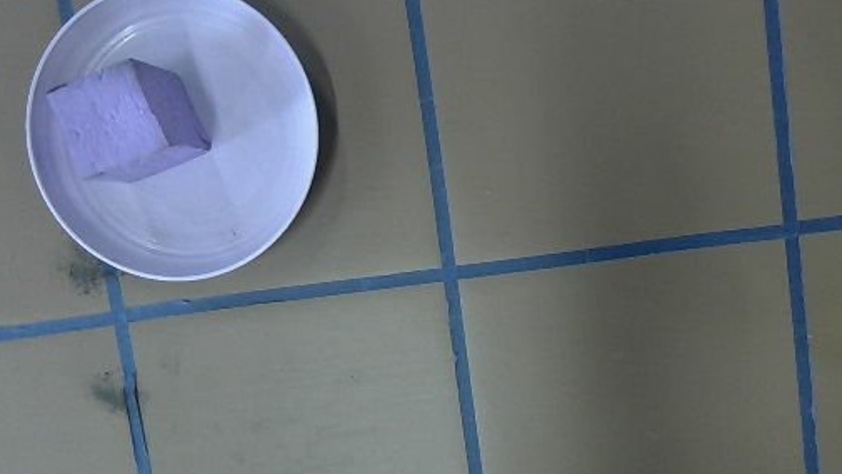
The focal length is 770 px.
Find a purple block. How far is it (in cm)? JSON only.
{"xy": [125, 119], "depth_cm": 47.8}
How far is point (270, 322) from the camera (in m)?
0.552
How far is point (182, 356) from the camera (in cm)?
55.5
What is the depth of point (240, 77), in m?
0.533
